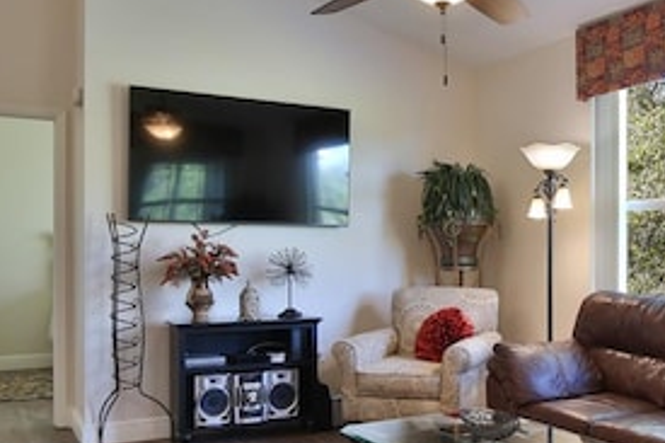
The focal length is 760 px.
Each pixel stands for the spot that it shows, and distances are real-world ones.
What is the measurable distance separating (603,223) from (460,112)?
1.78 meters

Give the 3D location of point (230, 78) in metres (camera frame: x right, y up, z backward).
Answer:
(-0.64, 0.95, -5.45)

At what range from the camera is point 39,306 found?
8067 millimetres

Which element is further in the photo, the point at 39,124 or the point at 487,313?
the point at 39,124

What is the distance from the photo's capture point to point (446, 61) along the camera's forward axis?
5.99 metres

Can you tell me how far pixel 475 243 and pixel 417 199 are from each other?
0.60 meters

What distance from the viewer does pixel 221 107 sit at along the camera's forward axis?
533 cm

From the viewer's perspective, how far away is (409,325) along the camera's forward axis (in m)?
5.24

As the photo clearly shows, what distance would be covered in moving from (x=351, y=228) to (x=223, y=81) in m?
1.34

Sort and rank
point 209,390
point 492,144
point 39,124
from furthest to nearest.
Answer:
point 39,124 → point 492,144 → point 209,390

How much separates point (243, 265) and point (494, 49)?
94.0 inches

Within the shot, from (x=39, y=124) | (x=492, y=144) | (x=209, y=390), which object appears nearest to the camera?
(x=209, y=390)

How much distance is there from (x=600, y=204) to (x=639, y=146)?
44cm

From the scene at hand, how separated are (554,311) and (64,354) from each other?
3375 millimetres

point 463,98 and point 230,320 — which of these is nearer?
point 230,320

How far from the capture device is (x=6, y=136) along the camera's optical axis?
7.96m

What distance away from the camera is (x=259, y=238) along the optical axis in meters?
5.42

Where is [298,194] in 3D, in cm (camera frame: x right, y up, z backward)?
(-20, 18, -549)

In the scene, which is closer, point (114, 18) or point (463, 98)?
point (114, 18)

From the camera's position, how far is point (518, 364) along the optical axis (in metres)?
3.75

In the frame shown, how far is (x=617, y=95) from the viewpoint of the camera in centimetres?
464

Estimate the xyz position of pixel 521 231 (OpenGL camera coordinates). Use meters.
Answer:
(1.40, -0.07, -5.46)

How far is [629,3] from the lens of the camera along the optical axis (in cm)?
432
